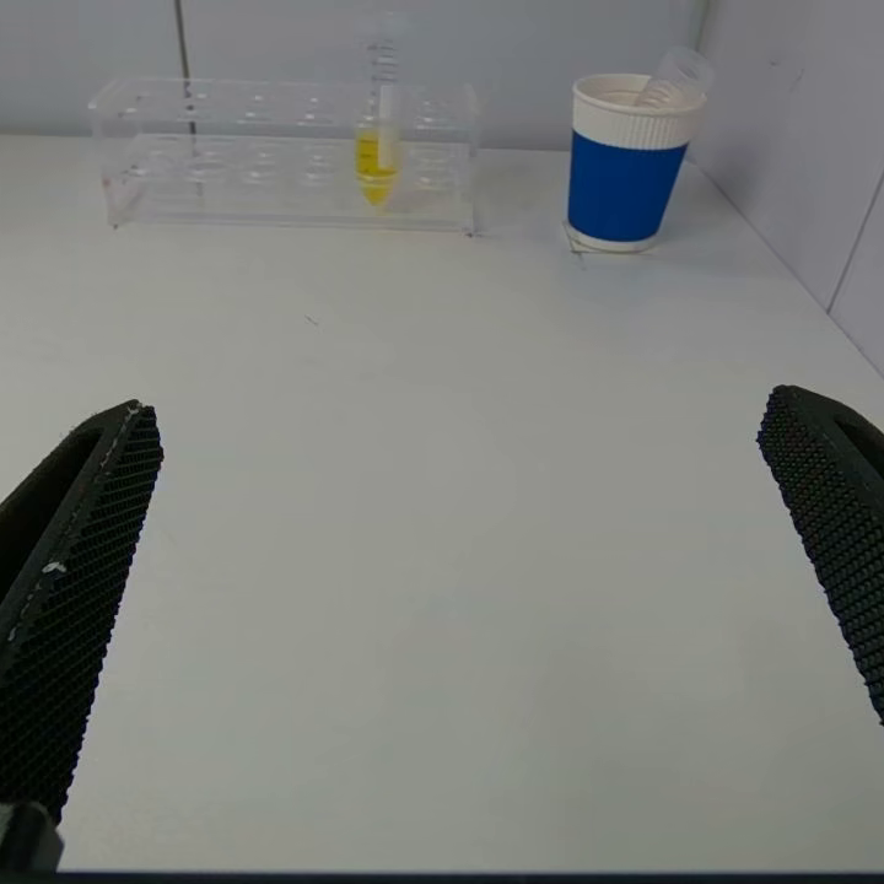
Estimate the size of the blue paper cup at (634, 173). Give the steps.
Physical size ≈ 11.0 cm
Edge pixels: (631, 251), (640, 75)
Size in the image = √((640 − 631)² + (251 − 75)²) = 176 px
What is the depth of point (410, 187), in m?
0.522
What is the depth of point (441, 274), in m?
0.475
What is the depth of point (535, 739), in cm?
23.8
